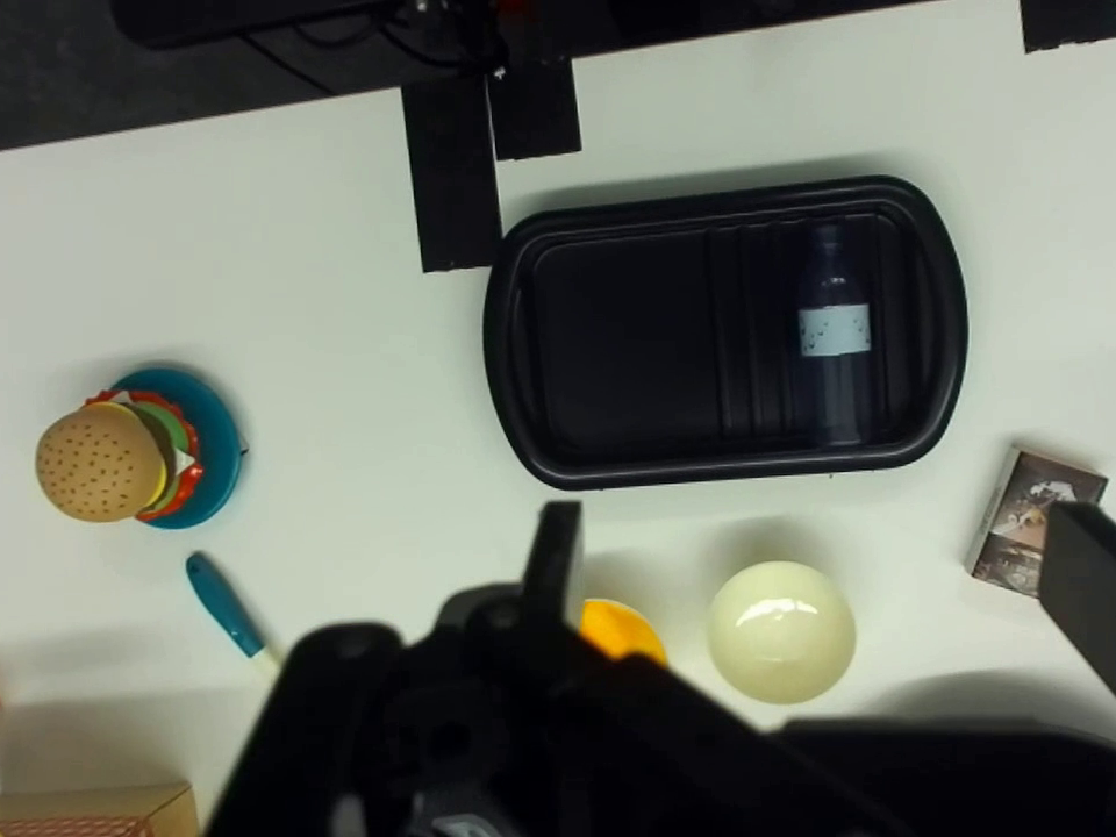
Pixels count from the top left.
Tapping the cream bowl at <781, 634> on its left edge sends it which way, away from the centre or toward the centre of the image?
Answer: away from the centre
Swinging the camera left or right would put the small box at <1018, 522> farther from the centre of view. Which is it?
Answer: left
